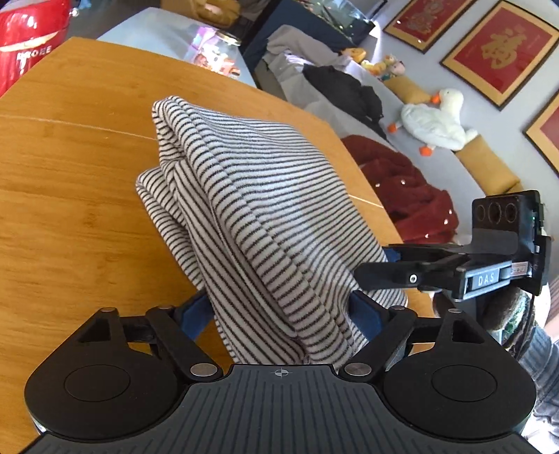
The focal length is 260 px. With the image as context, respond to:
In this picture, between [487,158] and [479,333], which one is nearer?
[479,333]

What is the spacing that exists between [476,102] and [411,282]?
6.285 ft

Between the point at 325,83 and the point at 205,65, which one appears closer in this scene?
the point at 205,65

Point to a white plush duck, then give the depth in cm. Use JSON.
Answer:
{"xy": [437, 122], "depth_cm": 131.0}

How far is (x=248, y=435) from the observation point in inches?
1.46

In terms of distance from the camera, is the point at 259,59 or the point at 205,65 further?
the point at 259,59

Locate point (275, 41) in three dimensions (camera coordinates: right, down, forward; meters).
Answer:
(-0.037, -1.603, 1.780)

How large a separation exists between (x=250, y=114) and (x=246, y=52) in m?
2.235

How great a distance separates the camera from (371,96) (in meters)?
1.298

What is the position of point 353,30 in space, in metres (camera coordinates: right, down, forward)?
(0.771, -2.124, 2.078)

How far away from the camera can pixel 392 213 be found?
764 mm

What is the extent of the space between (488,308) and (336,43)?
275.0cm

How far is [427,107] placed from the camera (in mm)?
1464

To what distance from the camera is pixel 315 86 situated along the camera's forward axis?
1.369 meters

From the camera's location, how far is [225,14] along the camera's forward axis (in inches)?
65.62

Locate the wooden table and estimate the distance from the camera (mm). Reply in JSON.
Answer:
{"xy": [70, 175], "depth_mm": 141}

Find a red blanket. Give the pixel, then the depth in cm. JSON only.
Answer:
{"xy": [402, 182], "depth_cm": 83.0}

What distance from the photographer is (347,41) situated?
6.799 ft

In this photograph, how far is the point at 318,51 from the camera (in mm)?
1952

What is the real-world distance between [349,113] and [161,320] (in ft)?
4.898

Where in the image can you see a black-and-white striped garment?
(252, 196)
